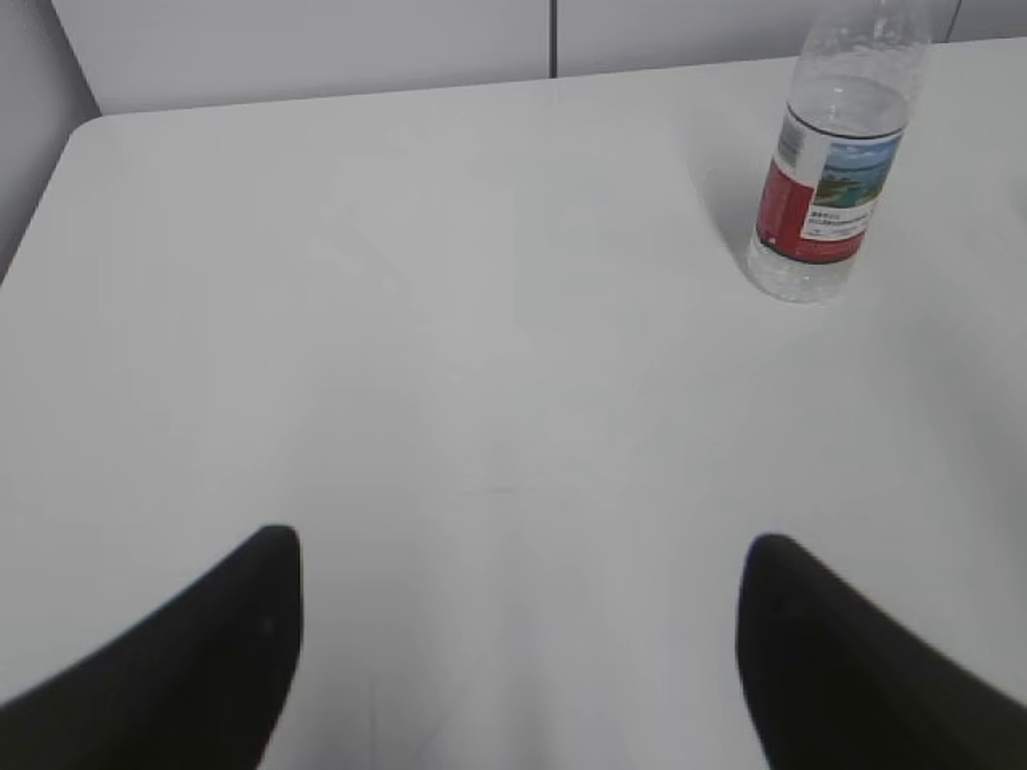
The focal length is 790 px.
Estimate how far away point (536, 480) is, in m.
0.411
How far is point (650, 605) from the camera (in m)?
0.362
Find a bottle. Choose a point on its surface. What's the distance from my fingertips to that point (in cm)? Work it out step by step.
Where the fingertips would meet: at (531, 591), depth ≈ 12.0 cm
Bottle: at (830, 169), depth ≈ 41.9 cm
Forward = object depth − fingertip depth = 41.9 − 12.0 = 29.9 cm
Right of the fingertips ≈ 16.4 cm
Down from the fingertips ≈ -13.5 cm
Total distance = √(forward² + right² + down²) = √(29.9² + 16.4² + (-13.5)²) = 36.7 cm
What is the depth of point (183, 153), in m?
0.641
